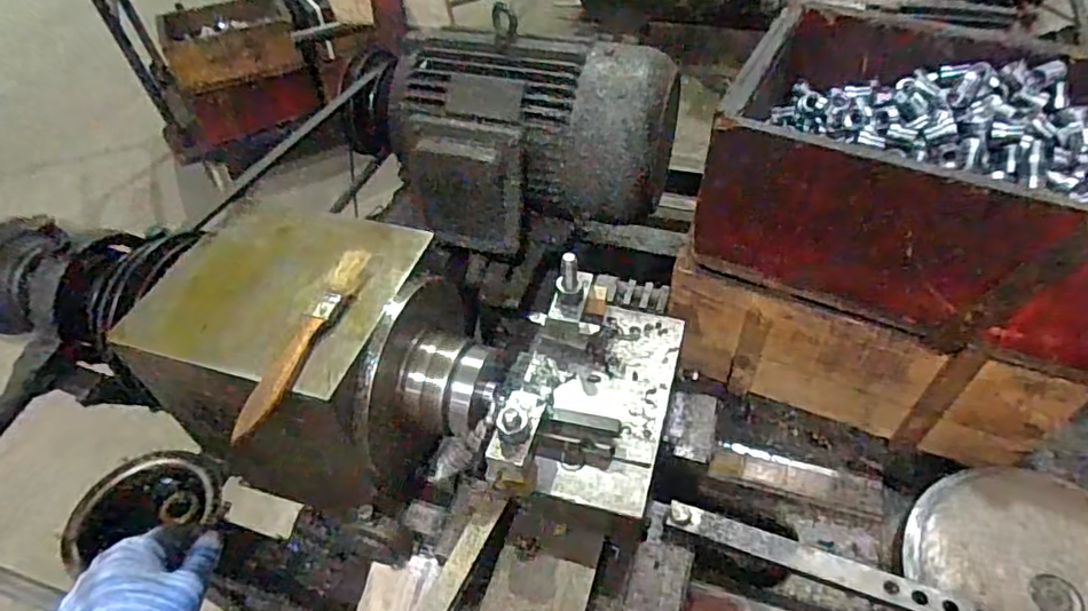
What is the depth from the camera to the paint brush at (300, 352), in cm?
40.6
